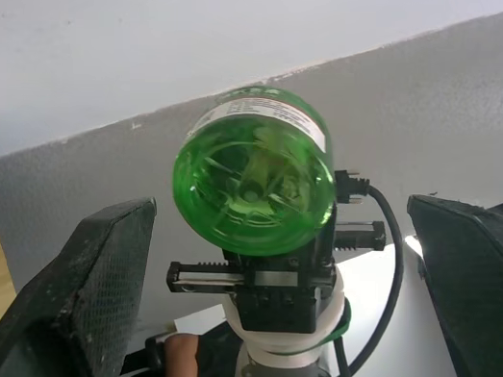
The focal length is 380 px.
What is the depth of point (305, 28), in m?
0.503
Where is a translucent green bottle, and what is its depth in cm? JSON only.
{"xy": [254, 181], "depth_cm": 12.2}
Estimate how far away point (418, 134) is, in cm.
76.9
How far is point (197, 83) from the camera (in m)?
0.600
